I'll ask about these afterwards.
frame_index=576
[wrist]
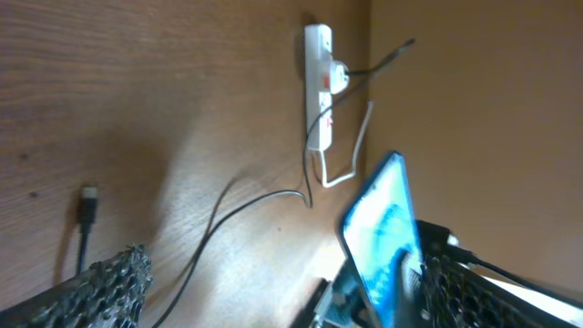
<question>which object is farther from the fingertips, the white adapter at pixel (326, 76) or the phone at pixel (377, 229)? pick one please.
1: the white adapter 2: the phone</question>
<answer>1: the white adapter</answer>
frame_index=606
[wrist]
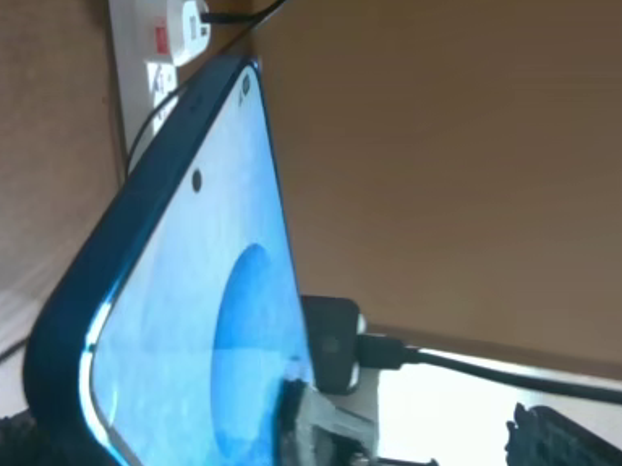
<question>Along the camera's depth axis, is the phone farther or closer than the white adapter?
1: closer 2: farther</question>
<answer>1: closer</answer>
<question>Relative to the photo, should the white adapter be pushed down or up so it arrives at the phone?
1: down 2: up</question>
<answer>1: down</answer>
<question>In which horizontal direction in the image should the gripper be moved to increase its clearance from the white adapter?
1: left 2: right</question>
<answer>2: right</answer>
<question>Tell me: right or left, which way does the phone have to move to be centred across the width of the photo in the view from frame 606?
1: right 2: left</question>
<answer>1: right</answer>
